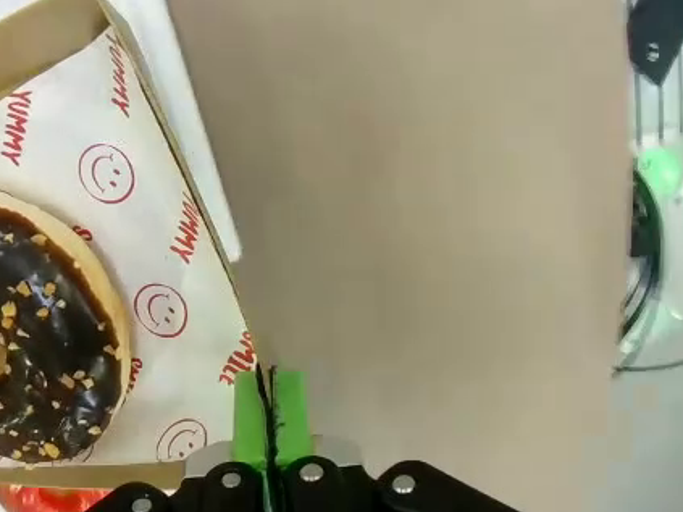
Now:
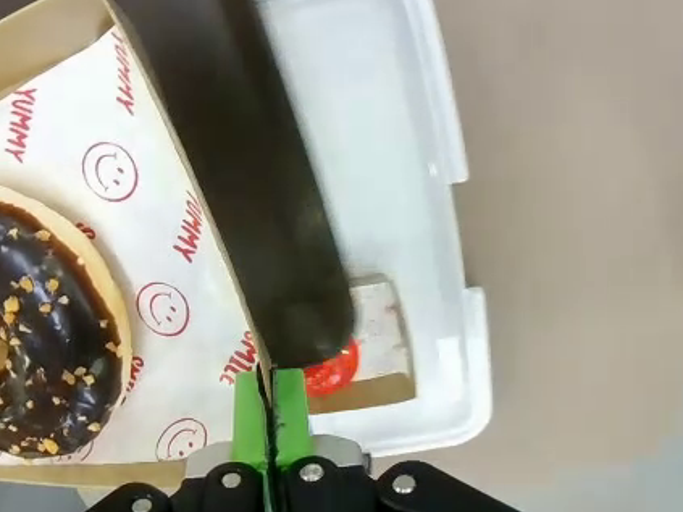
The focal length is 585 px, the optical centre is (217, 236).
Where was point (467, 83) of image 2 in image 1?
[234, 102]
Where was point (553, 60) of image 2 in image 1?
[377, 54]
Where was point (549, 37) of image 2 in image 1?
[370, 19]
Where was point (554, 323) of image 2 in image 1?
[408, 422]
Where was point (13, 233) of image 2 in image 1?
moved
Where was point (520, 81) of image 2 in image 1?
[324, 92]
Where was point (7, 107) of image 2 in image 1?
moved
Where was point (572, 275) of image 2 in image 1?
[429, 362]
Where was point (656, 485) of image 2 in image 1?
[568, 488]
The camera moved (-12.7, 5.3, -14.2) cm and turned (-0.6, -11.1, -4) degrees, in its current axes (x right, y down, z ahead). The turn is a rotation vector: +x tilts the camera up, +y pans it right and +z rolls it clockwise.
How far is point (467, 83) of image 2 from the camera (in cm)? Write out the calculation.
In image 1: (234, 102)
Lens distortion: too large to triangulate
Depth: about 41.3 cm
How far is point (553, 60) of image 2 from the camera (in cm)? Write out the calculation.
In image 1: (377, 54)
Lens distortion: too large to triangulate
Depth: about 39.0 cm
